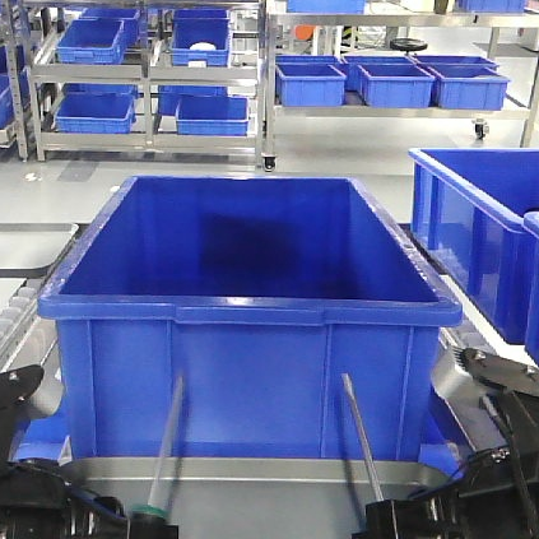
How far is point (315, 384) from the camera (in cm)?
54.9
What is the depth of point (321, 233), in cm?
97.1
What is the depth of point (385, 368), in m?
0.55
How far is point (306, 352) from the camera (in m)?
0.54
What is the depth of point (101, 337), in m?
0.53
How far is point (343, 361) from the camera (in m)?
0.54
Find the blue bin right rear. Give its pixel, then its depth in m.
(473, 227), 0.904 m
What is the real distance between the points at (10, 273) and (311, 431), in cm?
63.5
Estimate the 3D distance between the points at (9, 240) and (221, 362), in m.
0.76
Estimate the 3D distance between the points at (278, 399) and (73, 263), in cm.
23.1
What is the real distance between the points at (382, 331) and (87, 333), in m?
0.25
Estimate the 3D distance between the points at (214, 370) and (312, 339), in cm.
9.0
